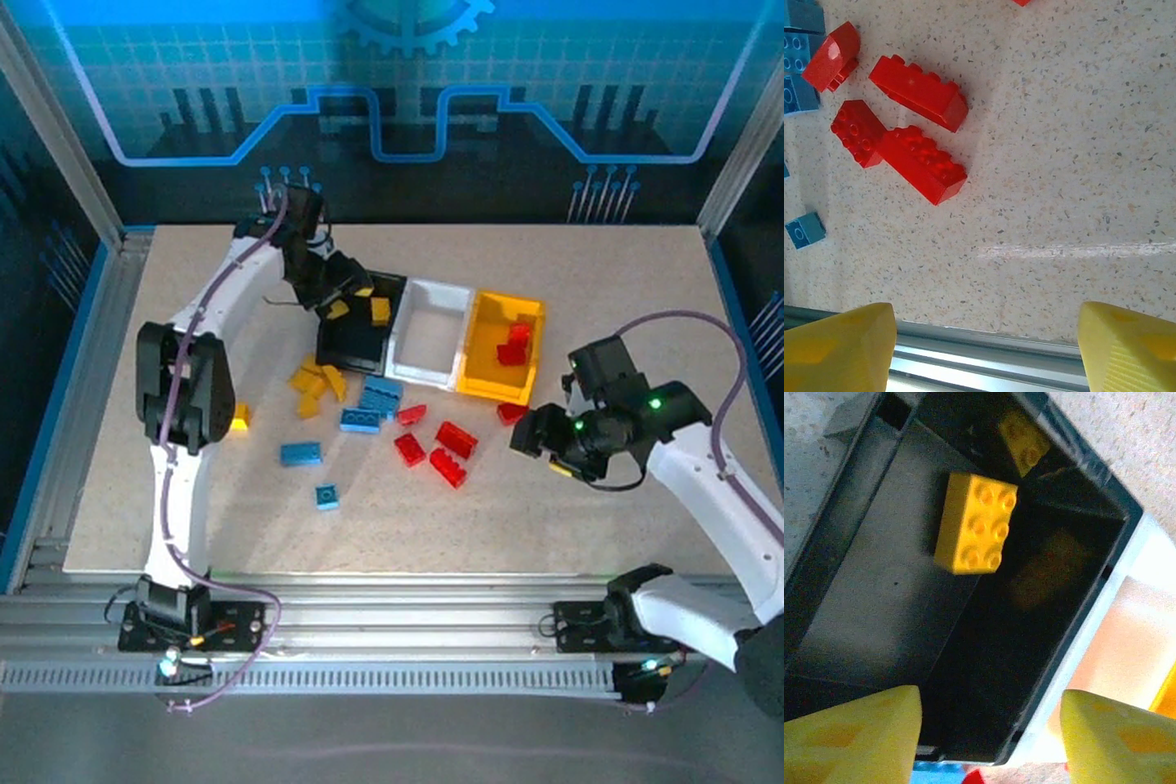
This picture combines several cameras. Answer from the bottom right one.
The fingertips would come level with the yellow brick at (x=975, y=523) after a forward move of 4 inches.
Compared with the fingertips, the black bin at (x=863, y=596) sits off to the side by 3 inches to the left.
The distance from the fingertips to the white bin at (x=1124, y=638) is 8 inches.
